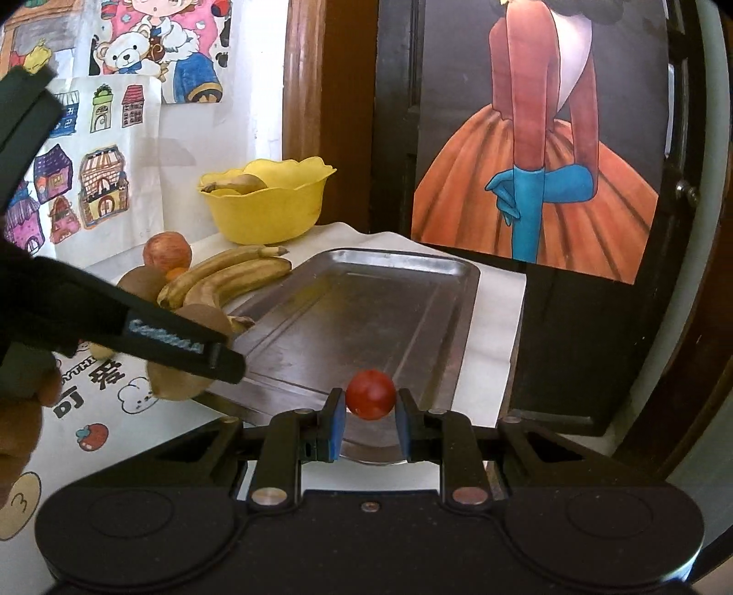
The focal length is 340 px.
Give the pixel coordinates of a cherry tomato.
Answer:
(370, 394)

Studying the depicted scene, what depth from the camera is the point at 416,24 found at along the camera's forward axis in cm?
53.6

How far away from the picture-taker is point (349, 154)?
0.630 m

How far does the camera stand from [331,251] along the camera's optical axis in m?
0.435

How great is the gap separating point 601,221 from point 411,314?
625 millimetres

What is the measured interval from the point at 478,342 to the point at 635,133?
0.697m

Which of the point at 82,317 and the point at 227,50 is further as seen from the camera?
the point at 227,50

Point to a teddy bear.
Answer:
(128,52)

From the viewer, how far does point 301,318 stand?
1.026ft

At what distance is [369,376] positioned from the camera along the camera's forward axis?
5.30 inches

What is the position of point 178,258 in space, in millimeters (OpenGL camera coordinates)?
(-225, 68, -355)

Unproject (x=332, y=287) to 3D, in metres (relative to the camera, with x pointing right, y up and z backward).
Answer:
(-0.041, 0.031, -0.369)

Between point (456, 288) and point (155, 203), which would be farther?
point (155, 203)

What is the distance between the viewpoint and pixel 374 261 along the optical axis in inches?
16.67

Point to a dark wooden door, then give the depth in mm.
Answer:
(393,137), 681 mm

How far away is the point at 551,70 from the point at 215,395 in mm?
809

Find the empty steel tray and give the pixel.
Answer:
(463, 293)

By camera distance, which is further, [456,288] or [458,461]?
[456,288]

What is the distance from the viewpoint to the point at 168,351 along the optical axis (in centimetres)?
10.1

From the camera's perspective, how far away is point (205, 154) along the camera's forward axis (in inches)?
18.70

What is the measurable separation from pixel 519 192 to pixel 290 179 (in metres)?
0.479
